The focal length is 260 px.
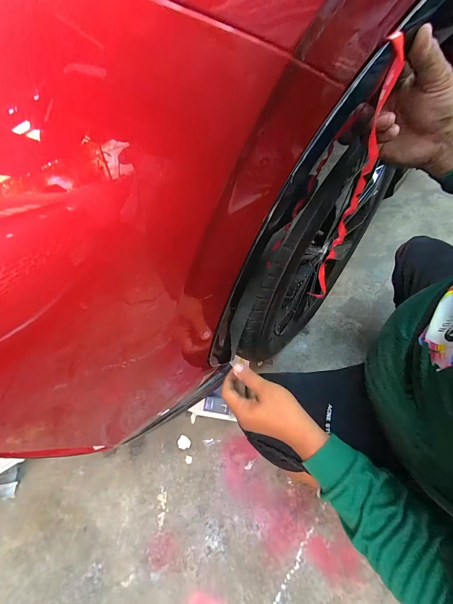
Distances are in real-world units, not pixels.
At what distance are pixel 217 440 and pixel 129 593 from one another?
1.259 ft

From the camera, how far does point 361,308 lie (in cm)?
102.2

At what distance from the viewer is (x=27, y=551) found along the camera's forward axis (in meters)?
0.69

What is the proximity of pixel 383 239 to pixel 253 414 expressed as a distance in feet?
3.87

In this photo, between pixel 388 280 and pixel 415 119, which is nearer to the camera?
pixel 415 119

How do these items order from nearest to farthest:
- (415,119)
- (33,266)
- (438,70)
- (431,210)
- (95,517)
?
1. (438,70)
2. (415,119)
3. (33,266)
4. (95,517)
5. (431,210)

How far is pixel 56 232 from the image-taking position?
0.35 meters

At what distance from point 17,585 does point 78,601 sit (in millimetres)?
171

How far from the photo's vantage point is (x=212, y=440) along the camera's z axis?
0.80m

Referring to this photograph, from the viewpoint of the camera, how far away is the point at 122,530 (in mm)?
695

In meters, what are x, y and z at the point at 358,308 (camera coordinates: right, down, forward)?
(0.514, 0.024, 1.023)

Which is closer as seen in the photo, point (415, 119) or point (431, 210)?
point (415, 119)

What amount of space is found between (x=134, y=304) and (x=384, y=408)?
434mm

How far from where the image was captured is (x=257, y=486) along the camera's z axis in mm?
736

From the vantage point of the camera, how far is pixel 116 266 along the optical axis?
405mm

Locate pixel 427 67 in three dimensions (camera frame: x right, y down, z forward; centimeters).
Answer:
(20.3, -23.7, 26.5)

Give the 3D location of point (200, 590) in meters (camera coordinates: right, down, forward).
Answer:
(-0.062, 0.692, 0.629)

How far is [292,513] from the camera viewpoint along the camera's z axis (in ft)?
2.29

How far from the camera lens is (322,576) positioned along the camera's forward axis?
63.1 centimetres

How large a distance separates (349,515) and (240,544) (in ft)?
1.71

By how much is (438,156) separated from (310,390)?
458mm

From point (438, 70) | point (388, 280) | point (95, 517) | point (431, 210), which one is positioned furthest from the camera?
point (431, 210)

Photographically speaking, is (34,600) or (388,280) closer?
(34,600)
